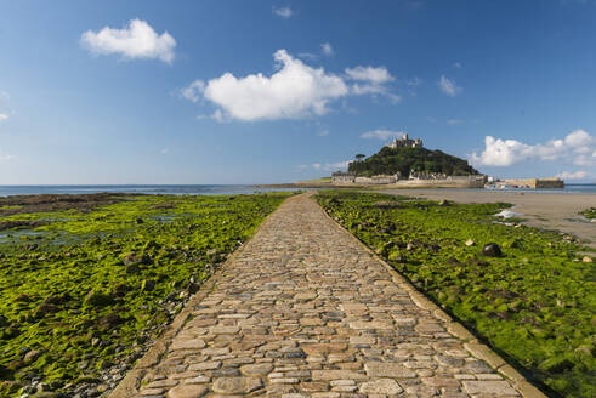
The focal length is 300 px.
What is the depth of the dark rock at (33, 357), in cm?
491.8
